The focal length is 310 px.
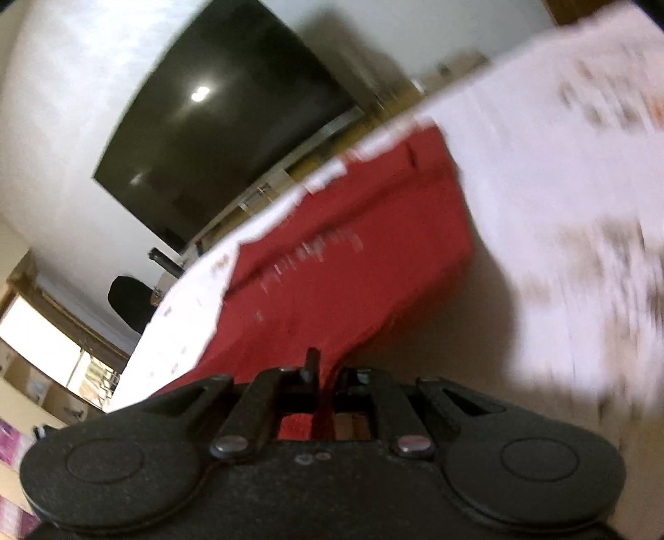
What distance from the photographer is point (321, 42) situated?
0.97 meters

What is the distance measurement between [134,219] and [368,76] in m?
1.59

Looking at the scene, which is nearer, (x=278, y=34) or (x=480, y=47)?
(x=278, y=34)

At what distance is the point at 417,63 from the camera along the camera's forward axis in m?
0.99

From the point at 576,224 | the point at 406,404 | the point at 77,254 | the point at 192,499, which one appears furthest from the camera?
the point at 77,254

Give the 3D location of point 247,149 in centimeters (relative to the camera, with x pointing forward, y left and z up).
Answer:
(108.6, 29.3, 51.5)

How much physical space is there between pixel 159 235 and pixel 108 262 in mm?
1014

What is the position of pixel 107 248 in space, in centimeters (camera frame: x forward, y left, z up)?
(188.6, 159.0, 27.3)

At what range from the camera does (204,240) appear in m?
1.47

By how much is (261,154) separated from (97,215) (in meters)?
1.42

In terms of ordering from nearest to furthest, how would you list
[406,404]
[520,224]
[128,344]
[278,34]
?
[406,404], [520,224], [278,34], [128,344]

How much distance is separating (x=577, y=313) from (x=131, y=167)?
4.986 feet

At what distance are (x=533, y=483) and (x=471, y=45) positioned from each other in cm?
142.7

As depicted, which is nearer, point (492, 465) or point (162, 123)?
point (492, 465)

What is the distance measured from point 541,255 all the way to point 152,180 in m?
1.44

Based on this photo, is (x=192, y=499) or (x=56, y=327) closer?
(x=192, y=499)

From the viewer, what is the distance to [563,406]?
0.12m

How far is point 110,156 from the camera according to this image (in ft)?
3.56

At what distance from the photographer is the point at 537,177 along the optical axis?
0.816 ft

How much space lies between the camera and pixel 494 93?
15.72 inches

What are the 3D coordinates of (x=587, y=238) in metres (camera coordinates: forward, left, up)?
(0.161, -0.185, 0.034)

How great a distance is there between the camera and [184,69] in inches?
33.05

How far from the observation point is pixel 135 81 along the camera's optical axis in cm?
106.0
